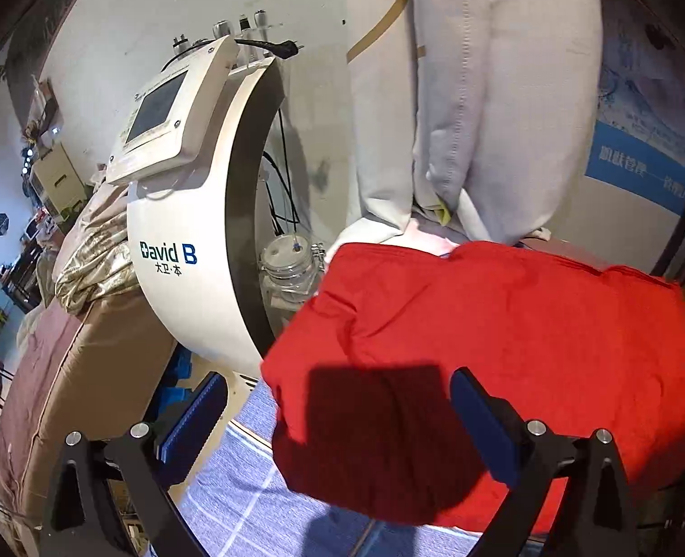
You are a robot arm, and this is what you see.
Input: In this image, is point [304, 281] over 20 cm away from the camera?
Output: yep
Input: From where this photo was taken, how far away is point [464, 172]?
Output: The camera is 35.6 cm from point [464, 172].
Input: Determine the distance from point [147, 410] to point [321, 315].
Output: The distance is about 134.9 cm.
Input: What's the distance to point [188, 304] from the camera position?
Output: The depth is 54.1 cm.
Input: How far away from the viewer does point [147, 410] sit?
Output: About 98.8 cm.
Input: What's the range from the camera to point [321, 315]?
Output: Point [321, 315] sits about 21.8 cm away.
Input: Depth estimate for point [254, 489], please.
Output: Maybe 29.8 cm.
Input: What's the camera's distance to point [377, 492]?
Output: It's roughly 15.0 cm from the lens.
